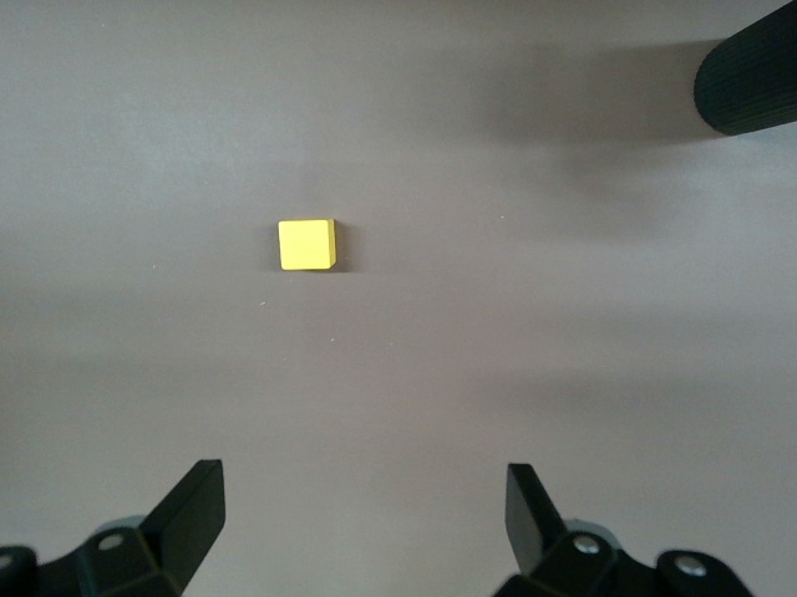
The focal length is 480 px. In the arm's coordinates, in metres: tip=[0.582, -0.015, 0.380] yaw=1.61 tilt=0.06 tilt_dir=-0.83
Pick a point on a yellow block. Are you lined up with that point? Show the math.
Yellow block: pixel (305, 239)
Spot straight below the gripper: (404, 300)
Error right in the image ≈ -0.096 m
Error up in the image ≈ 0.072 m
Image right, in the arm's axes = (cos(yaw), sin(yaw)) = (cos(1.61), sin(1.61)) = (-0.039, 0.999)
Image up, in the arm's axes = (-sin(yaw), cos(yaw)) = (-0.999, -0.039)
Move = error right * image right + error up * image up = -0.096 * (-0.039, 0.999) + 0.072 * (-0.999, -0.039) = (-0.068, -0.099) m
Target = tip + move = (0.582, -0.015) + (-0.068, -0.099) = (0.514, -0.114) m
Distance to move = sqrt((-0.068)^2 + (-0.099)^2) = 0.120 m
Lined up (within 0.02 m)? 0.120 >= 0.02, so no
